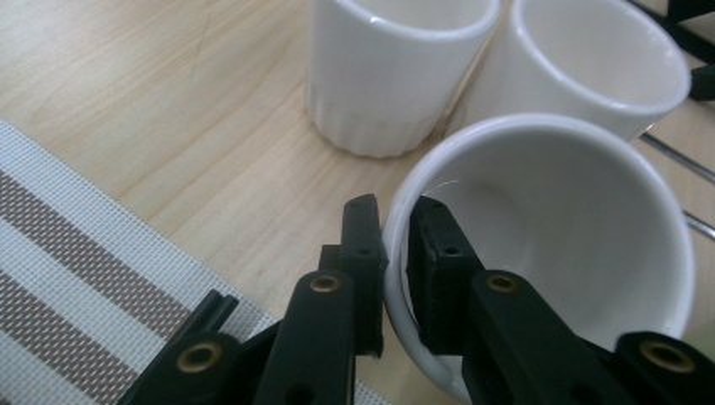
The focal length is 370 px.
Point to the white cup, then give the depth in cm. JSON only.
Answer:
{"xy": [557, 253], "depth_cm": 13.2}

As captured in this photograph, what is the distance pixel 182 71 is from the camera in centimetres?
16.9

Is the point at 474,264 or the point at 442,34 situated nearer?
the point at 474,264

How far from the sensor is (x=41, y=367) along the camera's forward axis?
0.108 m

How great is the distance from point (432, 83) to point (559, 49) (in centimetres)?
6.9

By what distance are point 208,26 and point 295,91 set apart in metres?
0.060

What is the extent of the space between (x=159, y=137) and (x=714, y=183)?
0.944 ft

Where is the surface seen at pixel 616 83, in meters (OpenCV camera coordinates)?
(0.101, -0.046, 0.141)

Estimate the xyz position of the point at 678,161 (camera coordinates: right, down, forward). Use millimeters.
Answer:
(185, -24, 209)

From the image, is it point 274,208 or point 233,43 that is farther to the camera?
point 233,43

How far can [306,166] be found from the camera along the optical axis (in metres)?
0.158

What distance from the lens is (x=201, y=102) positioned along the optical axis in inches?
6.42

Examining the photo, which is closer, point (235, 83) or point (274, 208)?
point (274, 208)

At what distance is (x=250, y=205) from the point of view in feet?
0.475

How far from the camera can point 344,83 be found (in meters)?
0.128

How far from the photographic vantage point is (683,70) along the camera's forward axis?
0.400 feet

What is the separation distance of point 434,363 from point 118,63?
18.0 centimetres

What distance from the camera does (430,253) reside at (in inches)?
3.06
